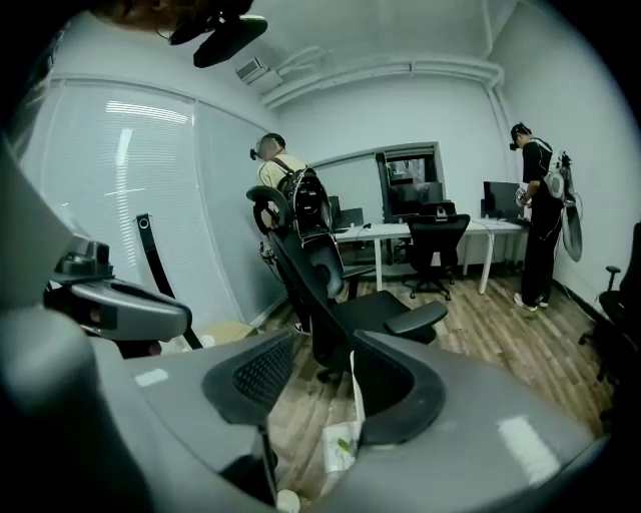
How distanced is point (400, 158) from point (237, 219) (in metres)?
2.241

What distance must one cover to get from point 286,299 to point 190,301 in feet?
4.017

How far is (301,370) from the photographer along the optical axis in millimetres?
947

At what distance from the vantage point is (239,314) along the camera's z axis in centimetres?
133.5

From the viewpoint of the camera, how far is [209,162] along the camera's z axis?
3.443 ft

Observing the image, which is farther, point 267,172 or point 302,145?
point 302,145

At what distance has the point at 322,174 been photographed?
2148mm

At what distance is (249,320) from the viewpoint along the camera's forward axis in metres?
1.456

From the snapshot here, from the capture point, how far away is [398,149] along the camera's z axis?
167.4cm

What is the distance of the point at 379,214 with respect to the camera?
2.079 m

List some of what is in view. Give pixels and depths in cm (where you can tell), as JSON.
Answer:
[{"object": "dustpan", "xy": [342, 441]}, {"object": "black office chair", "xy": [363, 313], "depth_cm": 83.7}]

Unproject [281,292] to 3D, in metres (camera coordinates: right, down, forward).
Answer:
(-0.519, 0.466, 1.995)

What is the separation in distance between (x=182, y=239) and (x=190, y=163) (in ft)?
2.083

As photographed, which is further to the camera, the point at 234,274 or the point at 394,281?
the point at 394,281

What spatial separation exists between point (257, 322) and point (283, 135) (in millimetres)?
2665

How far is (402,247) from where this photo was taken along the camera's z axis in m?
2.612

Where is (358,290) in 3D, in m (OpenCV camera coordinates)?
(0.486, 0.417, 1.897)

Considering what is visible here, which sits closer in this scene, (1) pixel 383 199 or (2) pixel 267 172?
(2) pixel 267 172
